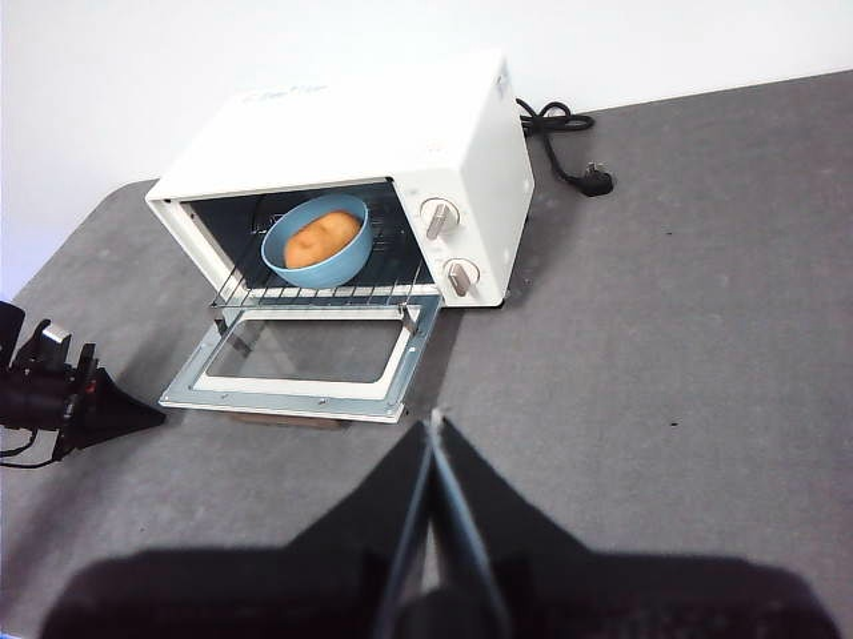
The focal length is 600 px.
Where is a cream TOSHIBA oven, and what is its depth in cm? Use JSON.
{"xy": [424, 143], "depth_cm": 54.2}
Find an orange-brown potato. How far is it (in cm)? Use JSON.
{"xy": [321, 238], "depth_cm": 63.4}
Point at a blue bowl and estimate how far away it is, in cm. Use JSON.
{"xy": [341, 266], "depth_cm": 62.9}
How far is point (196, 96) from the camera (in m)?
0.992
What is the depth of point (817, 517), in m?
0.433
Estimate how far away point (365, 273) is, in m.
0.690
